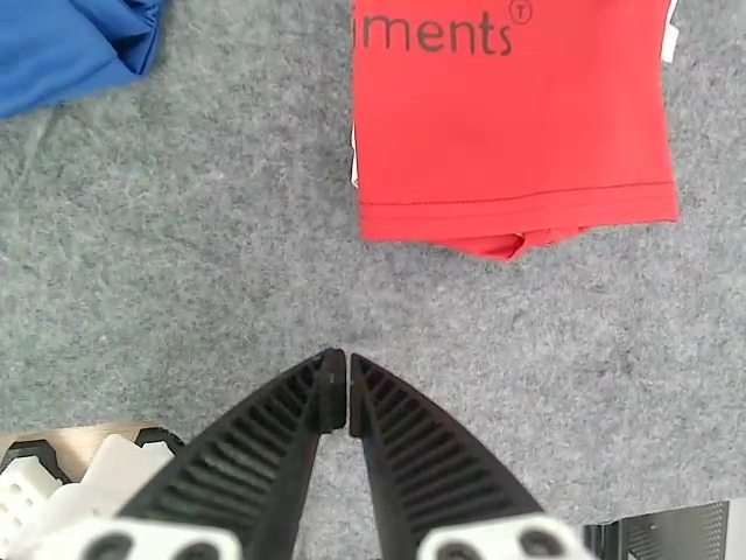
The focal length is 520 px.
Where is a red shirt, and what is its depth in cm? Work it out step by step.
Pixel: (511, 117)
Edges: (356, 128), (666, 128)
Span in pixels = 666 - 356 = 310 px
Actual span: about 13.7 cm
Distance from the camera = focal length * actual span / span in pixels = 520 * 13.7 / 310 = 23.0 cm
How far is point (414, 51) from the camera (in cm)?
21.6
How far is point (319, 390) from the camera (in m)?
0.121
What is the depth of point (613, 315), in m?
0.305
